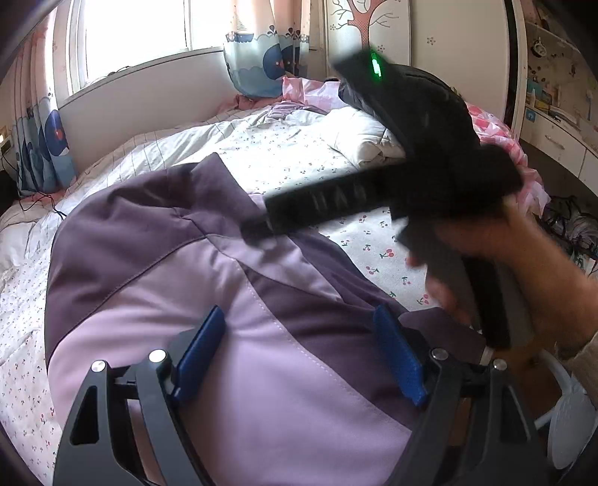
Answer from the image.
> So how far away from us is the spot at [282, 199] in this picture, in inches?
approx. 3.6 inches
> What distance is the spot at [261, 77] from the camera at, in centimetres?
approx. 97.3 centimetres
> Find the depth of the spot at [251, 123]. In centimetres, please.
approx. 79.1 centimetres
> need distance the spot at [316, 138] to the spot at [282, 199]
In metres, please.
approx. 0.622 metres
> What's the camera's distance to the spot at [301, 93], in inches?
approx. 32.7 inches
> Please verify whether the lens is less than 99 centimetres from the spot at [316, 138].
yes
